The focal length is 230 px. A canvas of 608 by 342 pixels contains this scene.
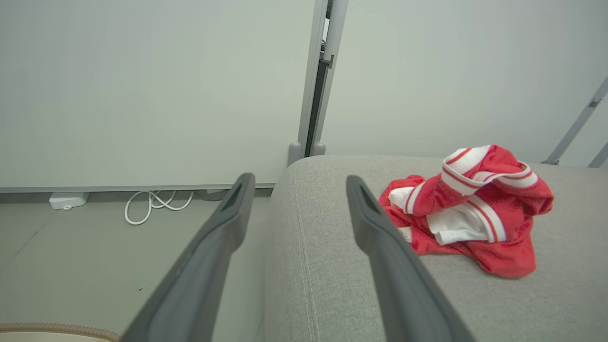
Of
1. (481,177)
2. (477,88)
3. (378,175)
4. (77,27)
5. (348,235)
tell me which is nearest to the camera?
(481,177)

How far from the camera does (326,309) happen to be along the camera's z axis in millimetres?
218

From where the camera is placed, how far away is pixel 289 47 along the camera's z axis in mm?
567

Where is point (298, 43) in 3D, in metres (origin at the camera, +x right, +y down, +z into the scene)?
(-0.008, -0.309, 0.567)

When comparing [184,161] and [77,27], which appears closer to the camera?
[77,27]

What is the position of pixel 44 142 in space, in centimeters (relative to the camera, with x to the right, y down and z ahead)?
(-68.5, -7.1, 58.3)

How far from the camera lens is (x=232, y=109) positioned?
631 mm

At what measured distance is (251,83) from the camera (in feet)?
1.971

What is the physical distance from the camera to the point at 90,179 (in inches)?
26.31

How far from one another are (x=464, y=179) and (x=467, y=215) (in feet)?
0.196

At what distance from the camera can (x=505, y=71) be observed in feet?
2.229

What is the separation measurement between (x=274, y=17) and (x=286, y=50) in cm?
7.4

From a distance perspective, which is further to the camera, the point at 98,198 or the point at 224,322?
the point at 98,198

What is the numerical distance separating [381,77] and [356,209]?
655mm

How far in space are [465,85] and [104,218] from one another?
116.9 cm

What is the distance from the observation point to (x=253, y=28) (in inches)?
20.93

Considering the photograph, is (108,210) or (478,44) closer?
(478,44)

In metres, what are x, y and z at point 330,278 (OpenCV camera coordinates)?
(0.030, 0.114, 0.242)

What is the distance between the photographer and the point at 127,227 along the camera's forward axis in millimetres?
670

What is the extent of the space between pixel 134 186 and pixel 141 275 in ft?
0.930

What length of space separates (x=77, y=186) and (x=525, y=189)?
39.45 inches

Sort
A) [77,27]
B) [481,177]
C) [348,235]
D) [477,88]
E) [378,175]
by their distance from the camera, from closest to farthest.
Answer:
[481,177], [348,235], [378,175], [77,27], [477,88]

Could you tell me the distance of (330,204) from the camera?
0.329 metres
